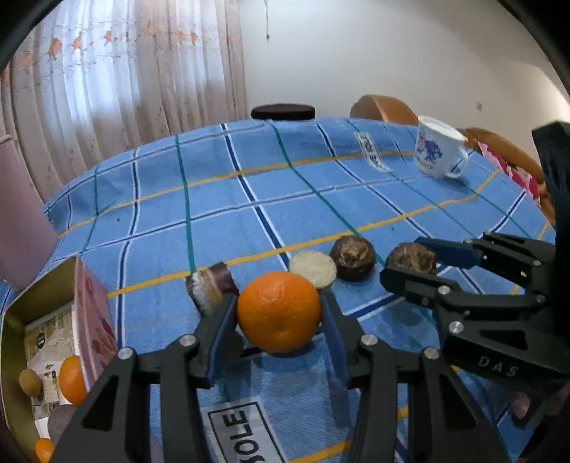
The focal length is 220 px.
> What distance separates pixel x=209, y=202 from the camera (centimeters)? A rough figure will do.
Approximately 25 cm.
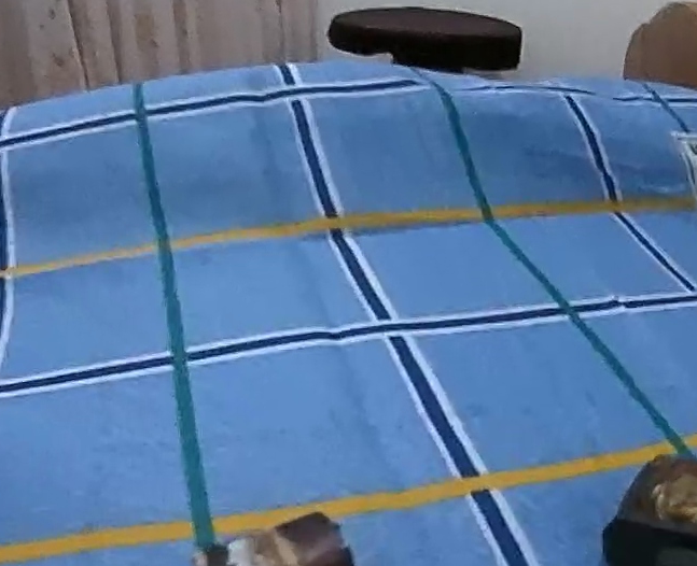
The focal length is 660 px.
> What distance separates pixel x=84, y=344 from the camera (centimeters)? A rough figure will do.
Approximately 24 cm.
